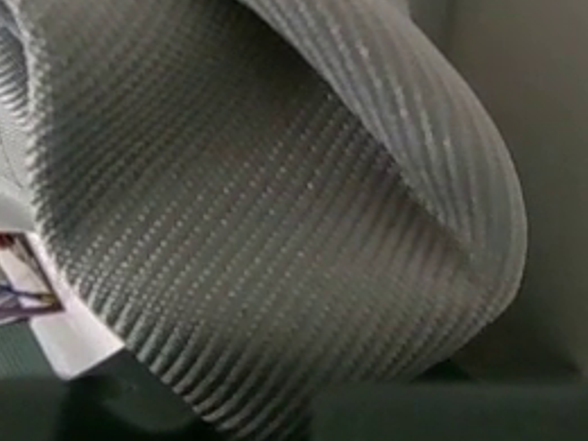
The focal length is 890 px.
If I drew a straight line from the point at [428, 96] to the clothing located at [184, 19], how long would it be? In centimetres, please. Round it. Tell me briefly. Best guess: 2 cm.
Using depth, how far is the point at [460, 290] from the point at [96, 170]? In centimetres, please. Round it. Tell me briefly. Estimated: 4 cm.
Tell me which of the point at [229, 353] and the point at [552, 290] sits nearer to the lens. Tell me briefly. That would be the point at [229, 353].
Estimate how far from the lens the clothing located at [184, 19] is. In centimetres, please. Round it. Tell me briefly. It's about 8 cm away.
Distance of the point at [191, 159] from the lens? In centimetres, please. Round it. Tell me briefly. Depth: 8 cm.
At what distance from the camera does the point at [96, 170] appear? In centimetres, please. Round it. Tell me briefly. Close to 8 cm.
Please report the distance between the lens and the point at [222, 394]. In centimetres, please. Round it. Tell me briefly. That's 8 cm.
